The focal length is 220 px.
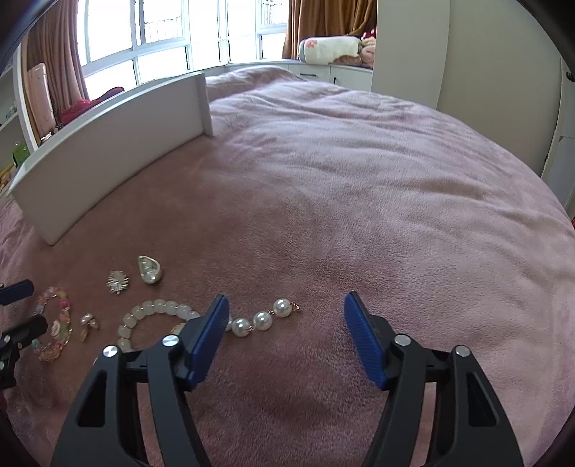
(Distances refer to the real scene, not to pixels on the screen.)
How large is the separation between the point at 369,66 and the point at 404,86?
1.572 ft

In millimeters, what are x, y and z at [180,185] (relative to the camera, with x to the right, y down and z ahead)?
(-114, -57, 211)

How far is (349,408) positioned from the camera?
0.091 meters

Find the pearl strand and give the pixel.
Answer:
(263, 317)

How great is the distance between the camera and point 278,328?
12.6 centimetres

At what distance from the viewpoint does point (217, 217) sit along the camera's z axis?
0.595 ft

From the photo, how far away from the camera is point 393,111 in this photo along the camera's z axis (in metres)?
0.416

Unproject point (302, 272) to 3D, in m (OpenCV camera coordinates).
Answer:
(0.010, 0.023, 0.150)

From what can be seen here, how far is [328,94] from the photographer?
51.1 cm

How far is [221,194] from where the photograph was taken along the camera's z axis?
7.88 inches

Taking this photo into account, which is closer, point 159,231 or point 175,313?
point 175,313

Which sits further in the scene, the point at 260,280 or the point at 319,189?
the point at 319,189

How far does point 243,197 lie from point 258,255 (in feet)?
0.219

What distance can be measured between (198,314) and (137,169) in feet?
0.725

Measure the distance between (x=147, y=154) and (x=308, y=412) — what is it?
31.7 centimetres

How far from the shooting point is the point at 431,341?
0.352 ft

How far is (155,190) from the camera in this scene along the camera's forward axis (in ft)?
0.682

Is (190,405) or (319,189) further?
(319,189)
